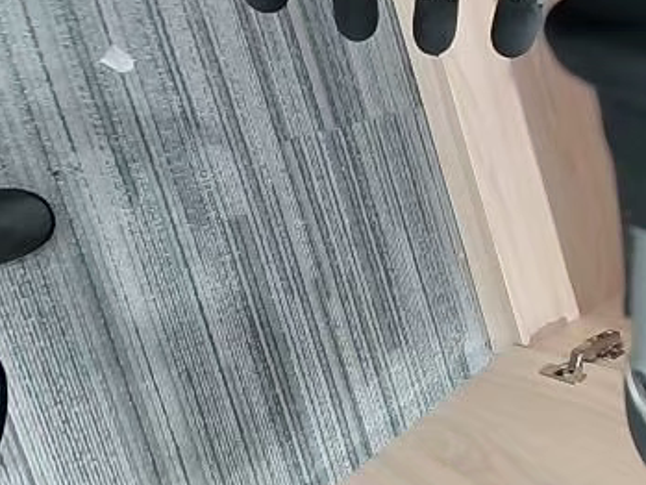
What distance is there between the surface at x=526, y=465 and the surface at x=65, y=63 in cm? -> 57.8
depth of the surface at x=65, y=63
Measure in cm. -> 57.8
So which is further, the surface at x=310, y=226 or the surface at x=526, y=465? -> surface at x=310, y=226
